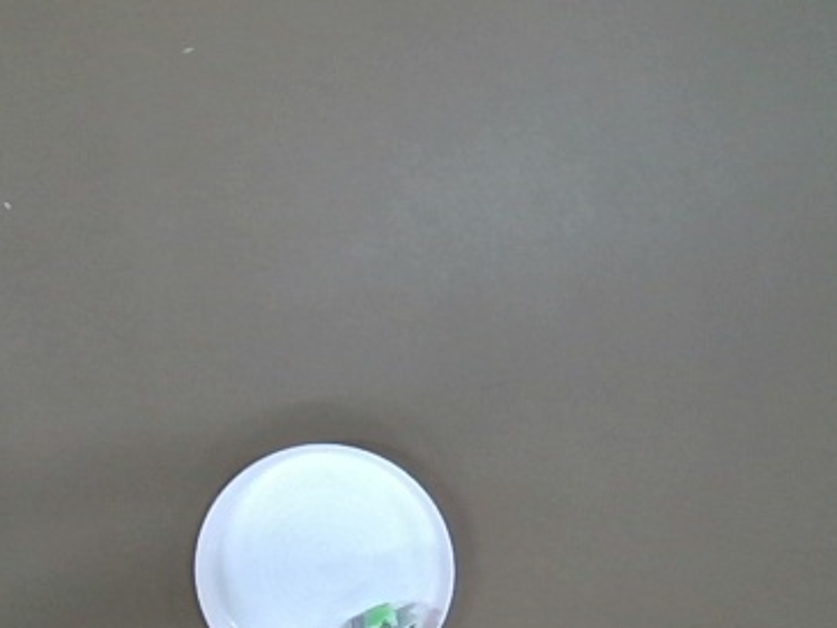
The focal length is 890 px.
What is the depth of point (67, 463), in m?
0.645
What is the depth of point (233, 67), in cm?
61.4
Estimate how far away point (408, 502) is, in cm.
63.7
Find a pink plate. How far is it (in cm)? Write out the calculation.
Position in the image: (323, 567)
Endpoints: (194, 571), (454, 571)
Span in the image = 454 − 194 = 260 px
Physical span ≈ 18.6 cm
Depth = focal length × physical span / span in the image = 890 × 18.6 / 260 = 63.7 cm
